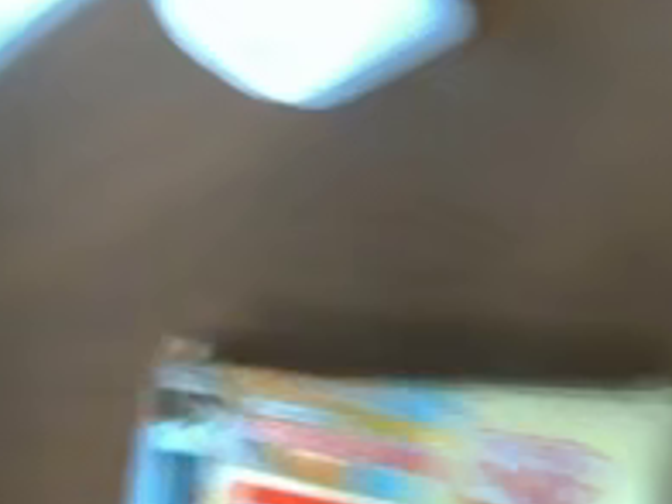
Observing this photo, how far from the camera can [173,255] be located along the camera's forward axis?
47.9 centimetres

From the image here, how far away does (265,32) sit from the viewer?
40.2 centimetres

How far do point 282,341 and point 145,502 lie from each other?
3.05 inches

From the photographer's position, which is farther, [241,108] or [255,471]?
[241,108]

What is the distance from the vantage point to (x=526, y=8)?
0.38 meters

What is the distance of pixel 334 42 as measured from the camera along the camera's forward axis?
0.40m

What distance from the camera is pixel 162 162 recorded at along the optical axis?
50.2 centimetres

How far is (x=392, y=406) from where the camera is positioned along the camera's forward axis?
13.11 inches

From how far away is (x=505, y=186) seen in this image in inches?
14.40

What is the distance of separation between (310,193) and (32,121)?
8.72 inches

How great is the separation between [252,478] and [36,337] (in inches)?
8.22

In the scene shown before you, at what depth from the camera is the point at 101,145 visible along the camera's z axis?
53.9 cm

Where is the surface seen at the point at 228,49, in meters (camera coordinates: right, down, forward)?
(-0.038, -0.071, 0.411)

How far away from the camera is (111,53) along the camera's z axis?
0.55 m

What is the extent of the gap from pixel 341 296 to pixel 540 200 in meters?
0.09

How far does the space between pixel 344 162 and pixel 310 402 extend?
0.341ft

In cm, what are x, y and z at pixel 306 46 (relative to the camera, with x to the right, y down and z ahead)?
(-1.0, -7.2, 40.5)

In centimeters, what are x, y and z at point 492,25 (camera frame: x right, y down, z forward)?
(5.4, -7.6, 38.9)

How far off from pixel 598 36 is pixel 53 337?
0.964 ft
